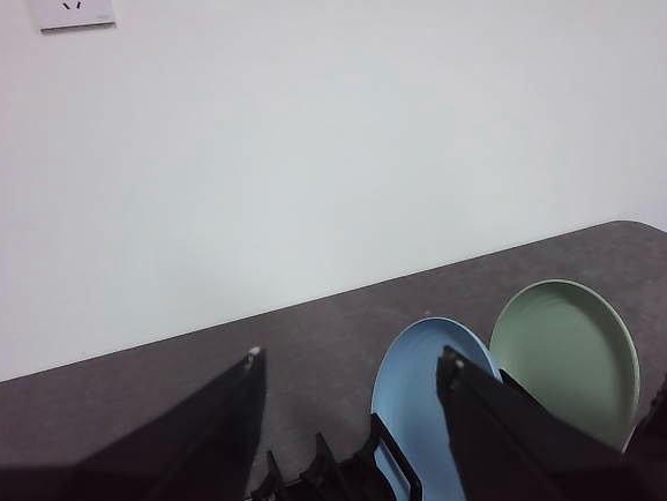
Where along the depth axis is the sage green plate at (569, 357), counting from the camera? [cm]
about 58.6 cm
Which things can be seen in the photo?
The photo shows a light blue plate, a green plate, a black rack, dark gripper fingers, a dark surface, a white wall and a wall socket.
Along the viewing direction, how far away is point (602, 233)? [cm]
about 109.8 cm
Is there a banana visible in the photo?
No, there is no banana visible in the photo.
Work out whether the rack at (345, 490) or point (209, 455) is the more distant one.
the rack at (345, 490)
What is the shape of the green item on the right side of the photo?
The green item is round.
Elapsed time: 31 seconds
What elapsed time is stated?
31 seconds
